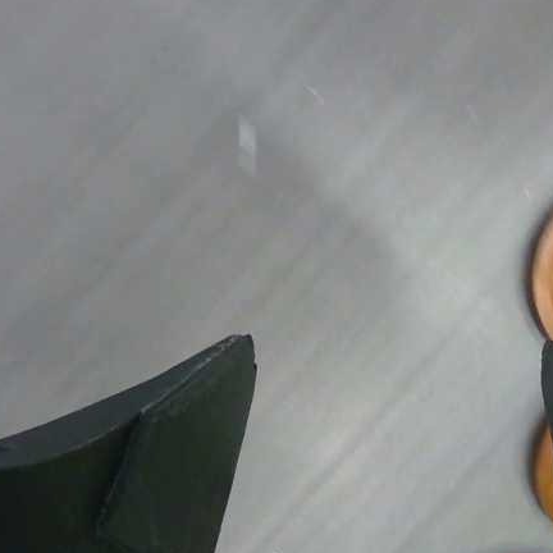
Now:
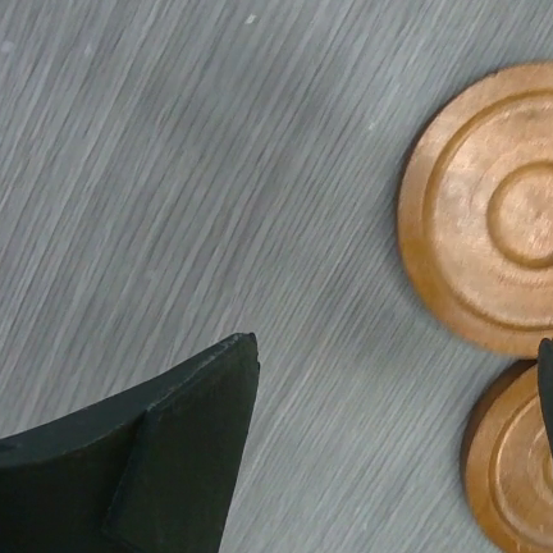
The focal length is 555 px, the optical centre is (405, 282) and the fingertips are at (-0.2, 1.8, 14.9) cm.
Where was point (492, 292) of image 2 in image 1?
out of view
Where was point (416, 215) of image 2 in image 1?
[549, 260]
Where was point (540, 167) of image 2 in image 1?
out of view
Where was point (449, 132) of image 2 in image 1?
out of view
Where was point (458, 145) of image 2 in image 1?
out of view
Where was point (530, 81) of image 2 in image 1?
out of view
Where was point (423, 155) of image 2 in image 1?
out of view
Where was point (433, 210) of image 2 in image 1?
out of view
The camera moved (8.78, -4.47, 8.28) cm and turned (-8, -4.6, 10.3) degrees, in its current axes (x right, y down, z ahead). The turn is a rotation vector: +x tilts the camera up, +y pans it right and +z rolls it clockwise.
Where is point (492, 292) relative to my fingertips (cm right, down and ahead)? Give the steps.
In image 1: out of view, so can't triangulate
Depth by eye ~ 21.2 cm
Right of the camera = (x - centre x) * depth / focal length = (492 - 405) * 21.2 / 555 = 3.3 cm
Down from the camera = (y - centre y) * depth / focal length = (292 - 282) * 21.2 / 555 = 0.4 cm
From the fingertips = (right, down, depth) - fingertips = (3.3, 0.4, 21.2) - (-0.2, 1.8, 14.9) = (3.5, -1.4, 6.3) cm
Would the fingertips close on that exact spot? no
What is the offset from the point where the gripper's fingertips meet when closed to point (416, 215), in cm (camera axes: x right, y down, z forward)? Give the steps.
In image 1: (549, 260)
Lens distortion: small
With the camera's turn undone = (549, 260) rotated by (8, 4.6, -10.3) degrees = (587, 149)
Disparity in x = 587 - 416 = 171 px
Pixels from centre = 587 - 405 = 182 px
Depth = (focal length * move right - pixels from centre * move ahead) / disparity = (555 * 8.78 - 182 * 8.28) / 171 = (4872.9 - 1506.96) / 171 = 3365.94 / 171 = 19.7 cm
Right of the camera = (x - centre x) * depth / focal length = (416 - 405) * 19.7 / 555 = 0.4 cm
Down from the camera = (y - centre y) * depth / focal length = (215 - 282) * 19.7 / 555 = -2.4 cm
From the fingertips = (right, down, depth) - fingertips = (0.4, -2.4, 19.7) - (-0.2, 1.8, 14.9) = (0.6, -4.2, 4.8) cm
Would the fingertips close on that exact spot? no
